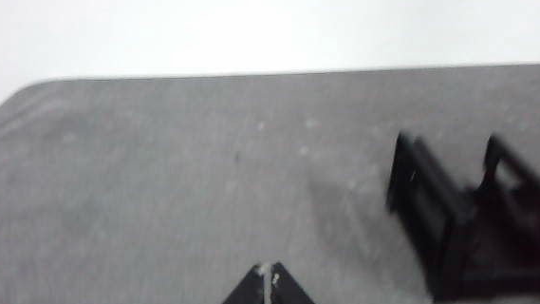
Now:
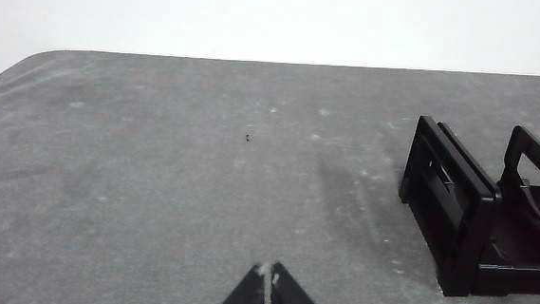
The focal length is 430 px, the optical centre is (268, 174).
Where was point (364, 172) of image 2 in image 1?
[352, 184]
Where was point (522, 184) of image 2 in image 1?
[501, 190]
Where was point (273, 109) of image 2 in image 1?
[261, 125]
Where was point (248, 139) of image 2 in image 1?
[238, 159]
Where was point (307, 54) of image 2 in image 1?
[290, 64]
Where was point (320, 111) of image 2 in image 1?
[306, 123]
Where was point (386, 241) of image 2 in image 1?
[375, 255]
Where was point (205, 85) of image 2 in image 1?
[193, 105]
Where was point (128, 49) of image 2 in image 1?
[115, 74]
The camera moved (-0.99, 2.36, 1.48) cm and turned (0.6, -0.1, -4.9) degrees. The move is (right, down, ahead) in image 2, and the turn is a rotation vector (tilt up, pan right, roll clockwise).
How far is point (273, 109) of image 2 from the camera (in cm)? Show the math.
In image 1: (261, 125)
Lens distortion: small
With the camera's turn undone = (261, 125) rotated by (-0.6, 0.1, 4.9) degrees = (266, 129)
Disparity in y = 129 - 109 = 20 px
Pixels from centre = 129 - 174 = -45 px
Depth = (focal length · move down - pixels from centre · move ahead) / disparity = (430 · 2.36 - (-45) · 1.48) / 20 = (1014.8 - (-66.6)) / 20 = 1081.4 / 20 = 54.1 cm
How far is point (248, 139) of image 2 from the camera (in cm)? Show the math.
In image 1: (238, 159)
Lens distortion: small
With the camera's turn undone = (238, 159) rotated by (-0.6, 0.1, 4.9) degrees = (240, 161)
Disparity in y = 161 - 139 = 22 px
Pixels from centre = 161 - 174 = -13 px
Depth = (focal length · move down - pixels from centre · move ahead) / disparity = (430 · 2.36 - (-13) · 1.48) / 22 = (1014.8 - (-19.24)) / 22 = 1034.04 / 22 = 47.0 cm
